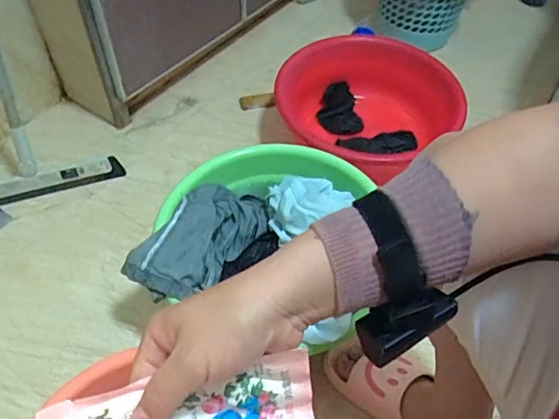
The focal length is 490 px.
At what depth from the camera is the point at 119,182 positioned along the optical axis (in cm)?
93.6

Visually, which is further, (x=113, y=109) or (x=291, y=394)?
(x=113, y=109)

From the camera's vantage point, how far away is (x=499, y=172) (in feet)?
0.985

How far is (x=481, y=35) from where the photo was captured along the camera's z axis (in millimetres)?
1198

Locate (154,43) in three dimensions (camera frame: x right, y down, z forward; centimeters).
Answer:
(-25.7, -34.3, 101.3)

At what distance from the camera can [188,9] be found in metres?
1.008

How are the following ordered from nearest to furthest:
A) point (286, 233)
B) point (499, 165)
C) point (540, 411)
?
point (499, 165) → point (540, 411) → point (286, 233)

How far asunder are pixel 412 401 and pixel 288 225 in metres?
0.297

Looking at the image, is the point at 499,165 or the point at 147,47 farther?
the point at 147,47

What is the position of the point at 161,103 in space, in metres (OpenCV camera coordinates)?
(-0.254, -0.229, 1.057)

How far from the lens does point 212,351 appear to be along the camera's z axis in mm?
273

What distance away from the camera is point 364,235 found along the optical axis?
0.295 m

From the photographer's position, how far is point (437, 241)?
0.298 m

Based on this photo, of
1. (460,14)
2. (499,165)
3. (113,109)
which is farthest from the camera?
(460,14)

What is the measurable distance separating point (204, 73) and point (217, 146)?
0.217 m

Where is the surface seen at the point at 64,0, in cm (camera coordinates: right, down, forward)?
(-36.1, -35.3, 83.5)

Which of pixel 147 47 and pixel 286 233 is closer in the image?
pixel 286 233

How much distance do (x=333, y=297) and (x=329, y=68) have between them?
31.14 inches

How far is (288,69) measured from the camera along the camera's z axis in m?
1.011

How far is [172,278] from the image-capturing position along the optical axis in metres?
0.660

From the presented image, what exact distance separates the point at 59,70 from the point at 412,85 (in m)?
0.731

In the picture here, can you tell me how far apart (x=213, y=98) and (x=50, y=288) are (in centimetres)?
50.7

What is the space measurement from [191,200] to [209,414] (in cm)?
42.6
